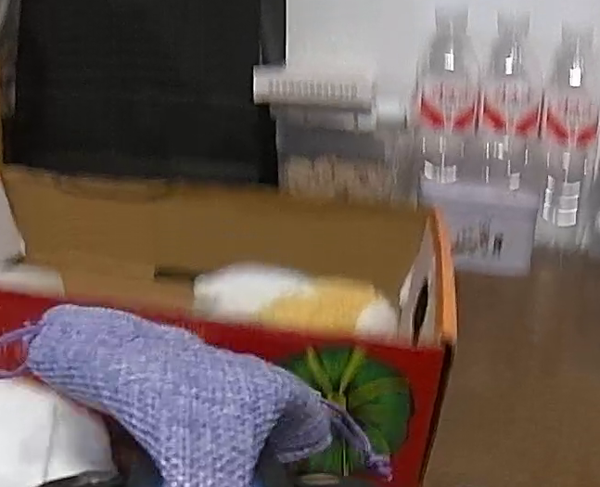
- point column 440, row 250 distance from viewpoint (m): 0.353
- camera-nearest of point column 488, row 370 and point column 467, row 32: point column 488, row 370
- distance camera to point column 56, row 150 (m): 0.646
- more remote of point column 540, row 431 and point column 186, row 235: point column 186, row 235
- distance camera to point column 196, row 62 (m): 0.601
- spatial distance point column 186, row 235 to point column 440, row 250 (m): 0.200
